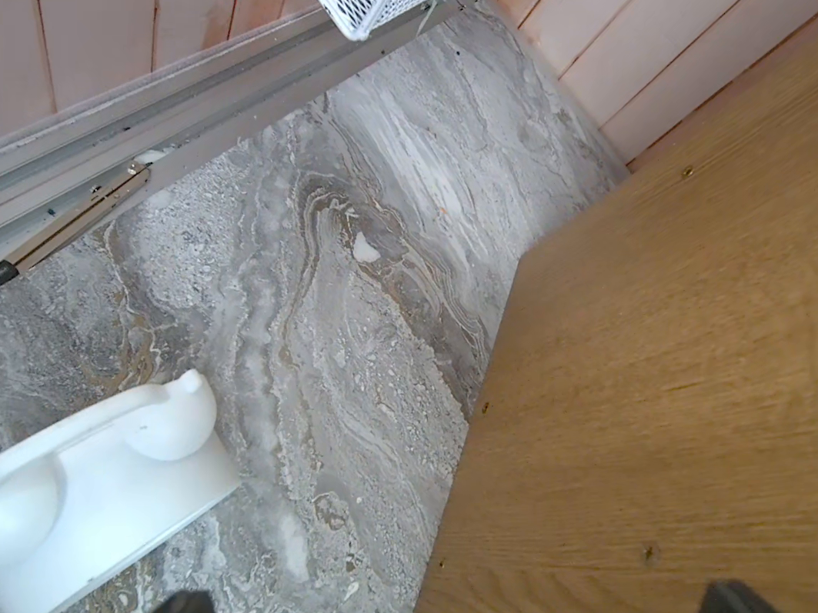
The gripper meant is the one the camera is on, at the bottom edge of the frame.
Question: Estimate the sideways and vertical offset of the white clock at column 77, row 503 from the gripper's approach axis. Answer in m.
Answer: left: 0.124 m and down: 0.040 m

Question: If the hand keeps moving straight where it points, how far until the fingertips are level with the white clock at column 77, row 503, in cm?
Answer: about 6.2 cm

